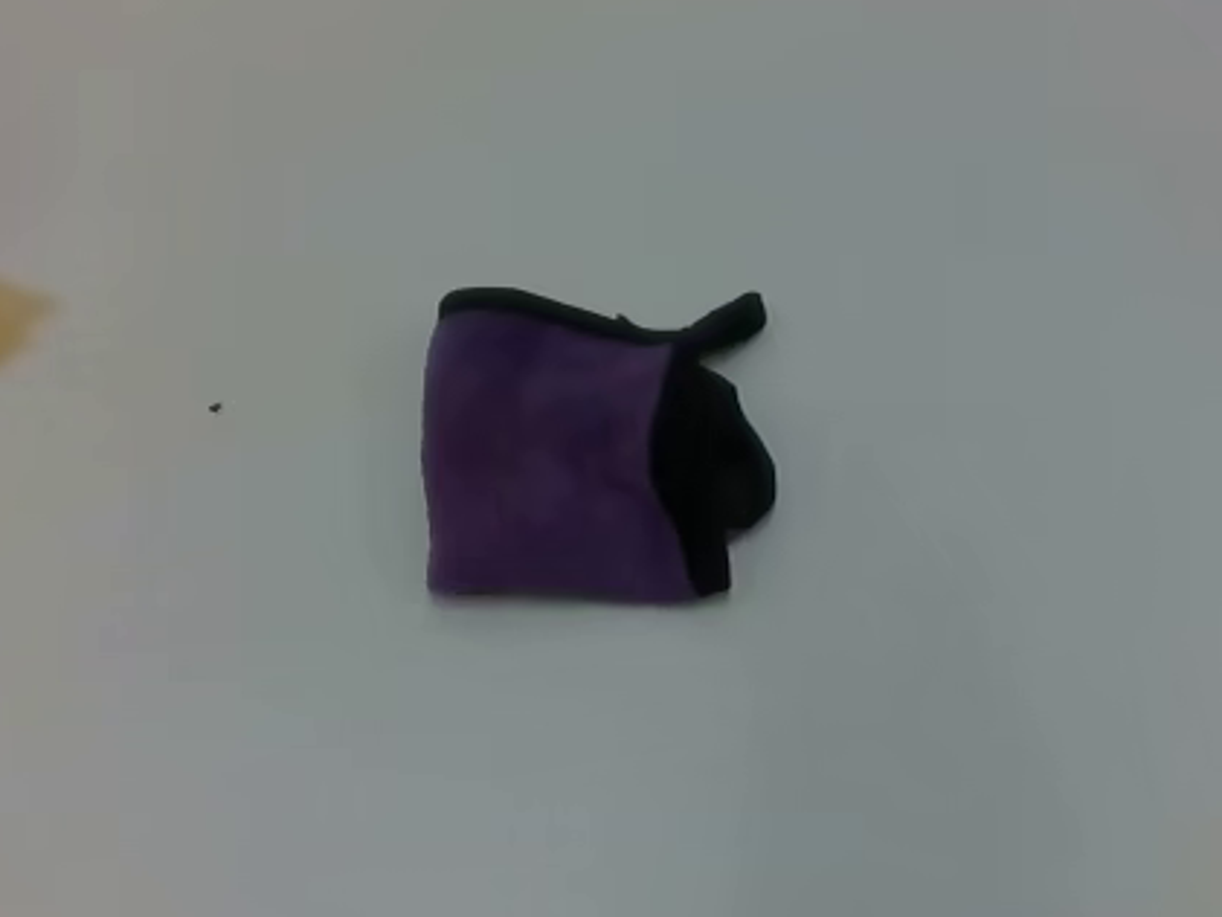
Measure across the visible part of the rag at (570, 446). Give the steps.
True span ≈ 11.2 cm
Edges: (421, 443), (767, 451)
Apparent span = √((767 − 421)² + (451 − 443)²) = 346 px
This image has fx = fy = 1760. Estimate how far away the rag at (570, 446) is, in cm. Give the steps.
Distance = focal length × true span ÷ apparent span = 1760 × 11.2 ÷ 346 = 57.0 cm
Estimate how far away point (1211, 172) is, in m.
0.667
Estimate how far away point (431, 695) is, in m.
0.538
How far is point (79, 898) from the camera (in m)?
0.500
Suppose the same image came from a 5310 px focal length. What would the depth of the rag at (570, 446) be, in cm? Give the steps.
Distance = focal length × true span ÷ apparent span = 5310 × 11.2 ÷ 346 = 171.9 cm
